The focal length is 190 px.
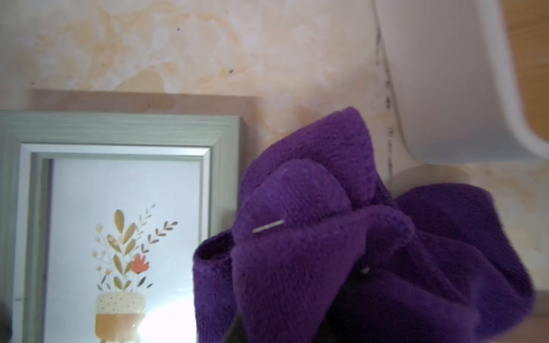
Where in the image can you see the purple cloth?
[326, 237]

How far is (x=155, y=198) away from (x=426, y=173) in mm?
187

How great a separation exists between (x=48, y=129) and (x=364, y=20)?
0.224 meters

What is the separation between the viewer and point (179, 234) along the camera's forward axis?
5.05 inches

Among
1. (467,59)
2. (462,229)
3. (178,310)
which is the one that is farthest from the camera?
(178,310)

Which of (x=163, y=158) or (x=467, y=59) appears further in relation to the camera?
(x=163, y=158)

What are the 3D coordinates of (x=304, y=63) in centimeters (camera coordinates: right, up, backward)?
(2.1, 7.0, -13.7)

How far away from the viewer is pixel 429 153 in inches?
4.52

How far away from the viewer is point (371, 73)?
0.444 feet

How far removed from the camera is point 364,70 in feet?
0.445

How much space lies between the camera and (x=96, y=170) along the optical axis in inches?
5.11

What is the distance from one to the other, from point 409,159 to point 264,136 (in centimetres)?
10.2

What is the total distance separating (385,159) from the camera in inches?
5.25

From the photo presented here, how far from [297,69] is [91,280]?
192 mm

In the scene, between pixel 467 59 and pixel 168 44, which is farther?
pixel 168 44

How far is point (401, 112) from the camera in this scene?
0.418 feet

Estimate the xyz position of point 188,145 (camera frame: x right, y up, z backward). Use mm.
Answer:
(-56, 14, -124)

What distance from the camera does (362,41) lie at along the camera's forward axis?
5.38 inches
